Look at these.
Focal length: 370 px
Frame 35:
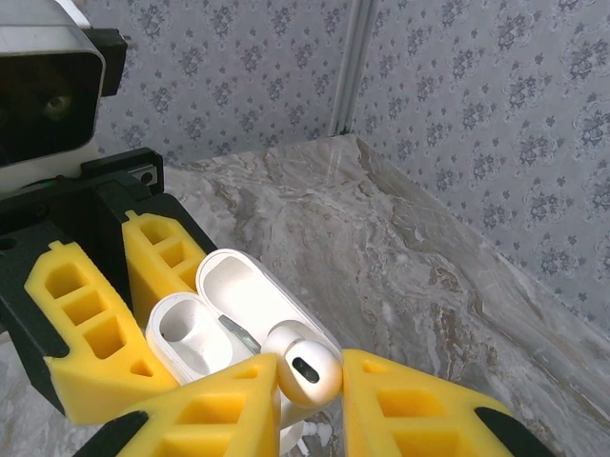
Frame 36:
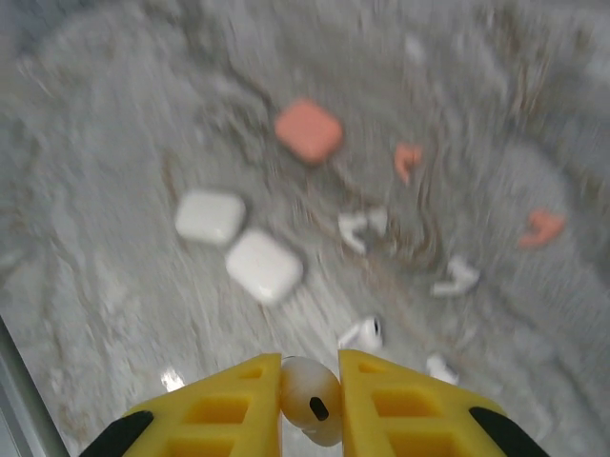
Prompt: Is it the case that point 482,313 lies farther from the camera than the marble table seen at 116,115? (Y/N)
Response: N

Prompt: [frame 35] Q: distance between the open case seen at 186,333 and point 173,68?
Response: 0.645 meters

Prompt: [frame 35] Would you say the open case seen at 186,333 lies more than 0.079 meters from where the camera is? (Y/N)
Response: Y

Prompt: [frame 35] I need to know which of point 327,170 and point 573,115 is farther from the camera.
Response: point 327,170

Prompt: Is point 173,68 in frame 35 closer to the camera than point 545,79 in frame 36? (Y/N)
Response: N

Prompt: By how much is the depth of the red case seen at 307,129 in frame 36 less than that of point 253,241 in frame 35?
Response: 0.244 meters

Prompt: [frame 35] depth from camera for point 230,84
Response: 0.721 meters

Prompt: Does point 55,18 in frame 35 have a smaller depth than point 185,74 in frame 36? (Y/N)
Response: Y

